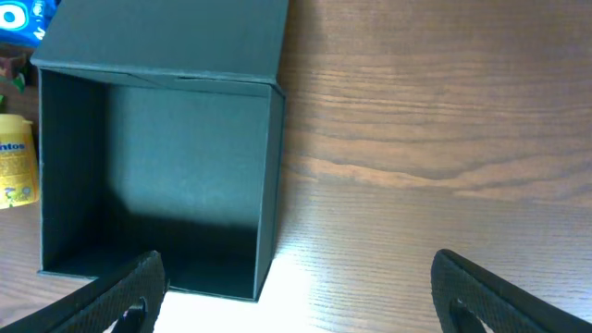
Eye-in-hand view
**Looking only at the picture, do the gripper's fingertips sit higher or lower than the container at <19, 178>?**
The gripper's fingertips are lower in the picture.

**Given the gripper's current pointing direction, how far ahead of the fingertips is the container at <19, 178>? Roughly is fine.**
Looks like 20 centimetres.

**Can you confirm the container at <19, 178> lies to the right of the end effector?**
Nope.

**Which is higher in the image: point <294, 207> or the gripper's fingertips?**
In the image, point <294, 207> appears higher than the gripper's fingertips.

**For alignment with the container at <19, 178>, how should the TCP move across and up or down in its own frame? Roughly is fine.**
Move the gripper 28 centimetres to the left and 7 centimetres down.

